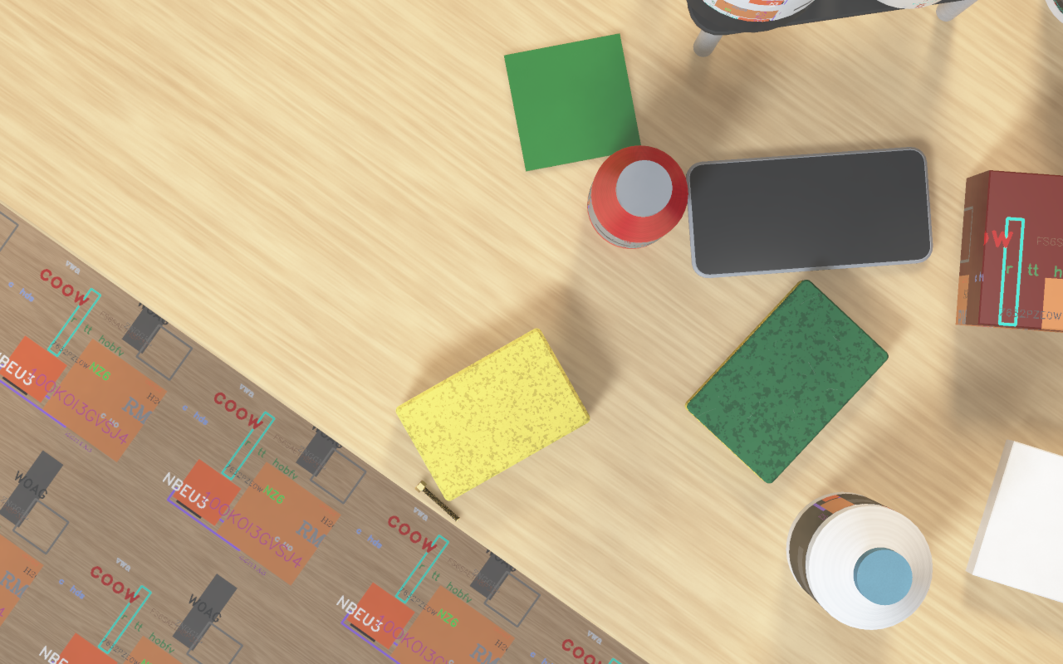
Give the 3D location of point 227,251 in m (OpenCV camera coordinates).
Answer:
(-0.186, -0.050, 1.263)

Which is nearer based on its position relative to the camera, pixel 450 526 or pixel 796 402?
pixel 796 402

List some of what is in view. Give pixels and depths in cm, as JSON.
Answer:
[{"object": "phone", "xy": [809, 212], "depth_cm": 125.5}, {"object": "bottle", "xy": [859, 560], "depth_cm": 112.0}]

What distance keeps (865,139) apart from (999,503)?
0.770 feet

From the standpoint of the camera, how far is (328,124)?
1.263 m

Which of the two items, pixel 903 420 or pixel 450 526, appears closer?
pixel 903 420

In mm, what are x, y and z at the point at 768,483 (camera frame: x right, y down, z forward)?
(142, 91, 1240)

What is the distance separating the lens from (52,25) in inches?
49.74

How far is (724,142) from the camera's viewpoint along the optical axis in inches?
49.74

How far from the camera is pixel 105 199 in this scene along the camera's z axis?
1263mm

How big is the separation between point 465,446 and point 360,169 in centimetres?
18.3

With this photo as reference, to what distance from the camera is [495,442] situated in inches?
48.23

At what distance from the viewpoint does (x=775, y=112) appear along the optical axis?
49.74 inches

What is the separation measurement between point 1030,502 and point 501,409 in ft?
1.060

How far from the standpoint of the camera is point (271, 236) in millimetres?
1263

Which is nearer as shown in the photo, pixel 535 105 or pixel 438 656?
pixel 535 105

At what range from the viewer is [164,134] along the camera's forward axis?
1263mm

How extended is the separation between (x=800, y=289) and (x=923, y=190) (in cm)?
9.9
